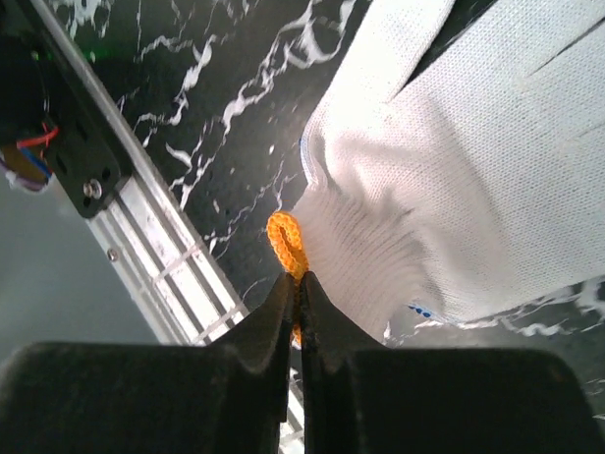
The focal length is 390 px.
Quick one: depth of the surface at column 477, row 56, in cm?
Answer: 14.2 centimetres
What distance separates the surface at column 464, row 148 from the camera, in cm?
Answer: 15.2 centimetres
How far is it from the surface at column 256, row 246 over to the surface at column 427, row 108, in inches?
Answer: 4.8 inches
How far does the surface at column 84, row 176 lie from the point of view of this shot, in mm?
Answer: 275 millimetres
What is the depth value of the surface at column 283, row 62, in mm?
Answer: 188 millimetres
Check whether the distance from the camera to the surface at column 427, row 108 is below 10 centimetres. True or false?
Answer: false
